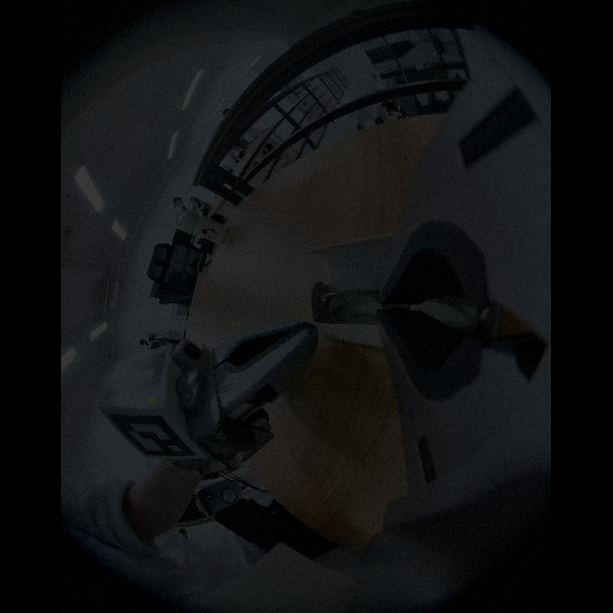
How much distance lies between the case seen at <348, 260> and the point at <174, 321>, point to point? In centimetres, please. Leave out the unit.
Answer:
568.9
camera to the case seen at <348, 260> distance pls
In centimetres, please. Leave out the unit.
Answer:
16.8
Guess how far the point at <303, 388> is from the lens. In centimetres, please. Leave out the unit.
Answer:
17.3
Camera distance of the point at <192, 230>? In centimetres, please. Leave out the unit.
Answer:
46.2
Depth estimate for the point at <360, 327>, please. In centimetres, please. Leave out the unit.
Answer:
12.8
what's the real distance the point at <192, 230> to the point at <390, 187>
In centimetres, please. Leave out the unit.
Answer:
67.9
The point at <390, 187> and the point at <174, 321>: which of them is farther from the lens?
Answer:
point at <174, 321>
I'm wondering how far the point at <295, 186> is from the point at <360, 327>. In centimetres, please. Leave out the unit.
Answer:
34.3
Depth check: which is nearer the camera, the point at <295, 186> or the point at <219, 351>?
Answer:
point at <219, 351>
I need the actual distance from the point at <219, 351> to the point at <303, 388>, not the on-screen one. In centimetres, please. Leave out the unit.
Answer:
11.2
